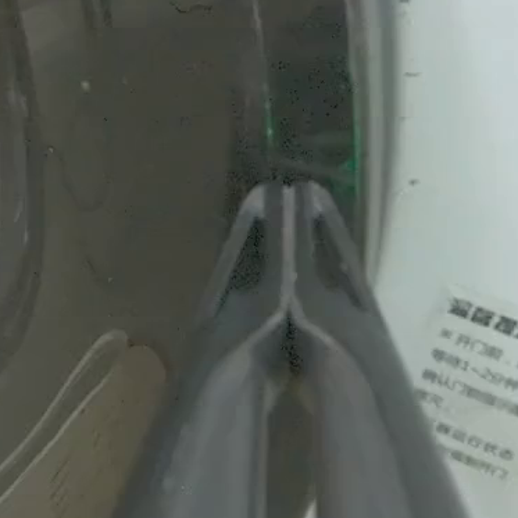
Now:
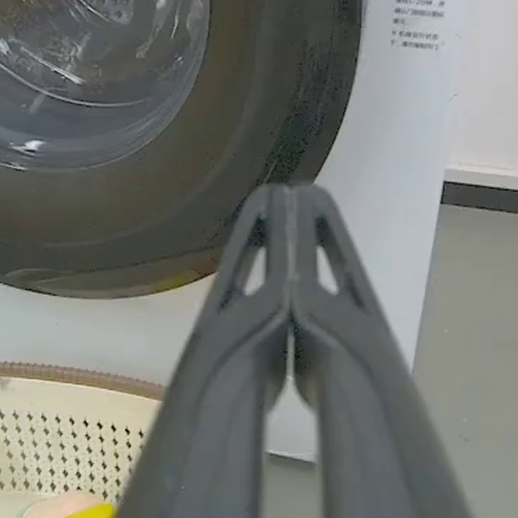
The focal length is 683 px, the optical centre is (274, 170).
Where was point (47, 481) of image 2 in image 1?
out of view
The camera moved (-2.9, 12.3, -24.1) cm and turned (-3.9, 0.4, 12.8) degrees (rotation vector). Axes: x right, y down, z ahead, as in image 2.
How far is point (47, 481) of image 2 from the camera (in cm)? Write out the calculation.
Same point in image 1: out of view, so can't triangulate
Estimated depth ≈ 62.0 cm
